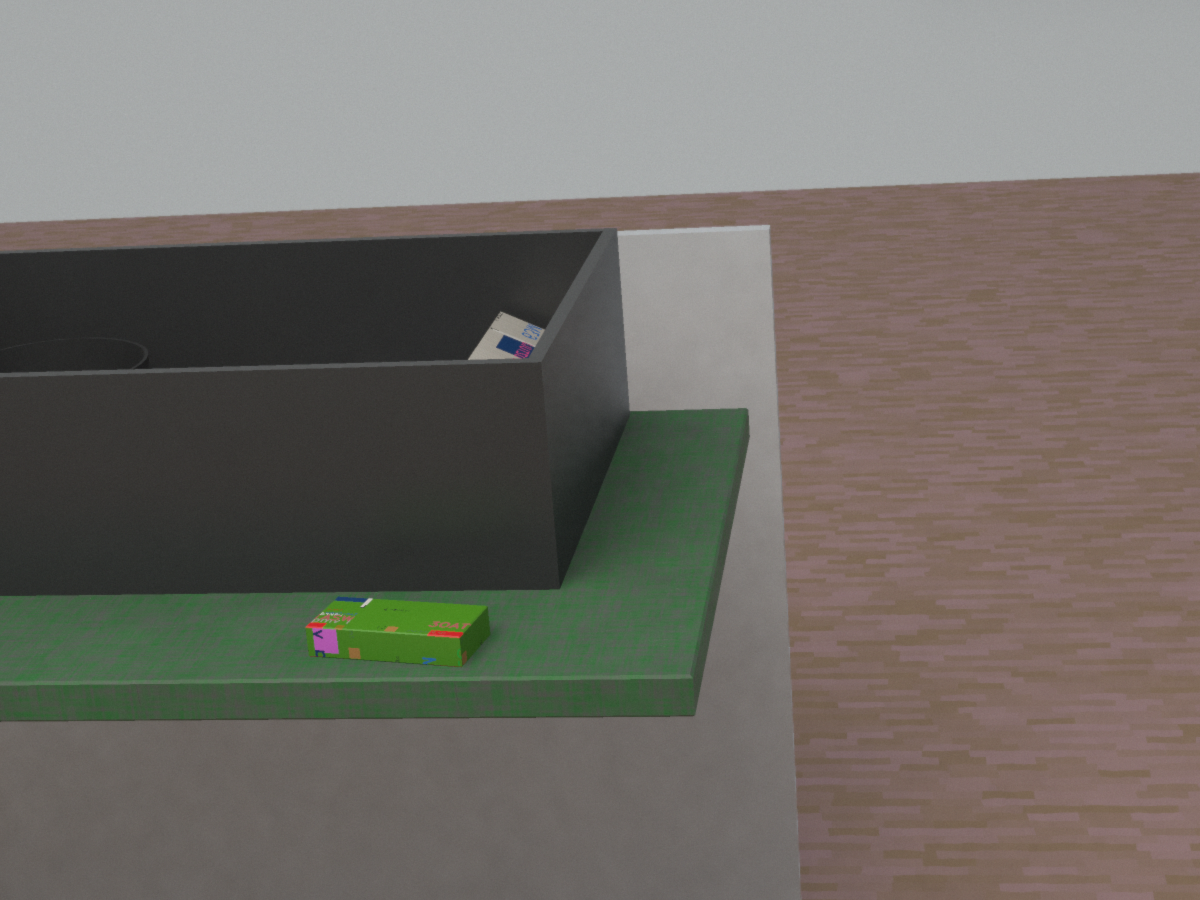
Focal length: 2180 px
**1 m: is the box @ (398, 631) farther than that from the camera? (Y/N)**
Y

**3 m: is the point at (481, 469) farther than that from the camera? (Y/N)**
N

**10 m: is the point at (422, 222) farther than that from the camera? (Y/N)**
N

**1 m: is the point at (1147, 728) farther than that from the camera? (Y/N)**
Y

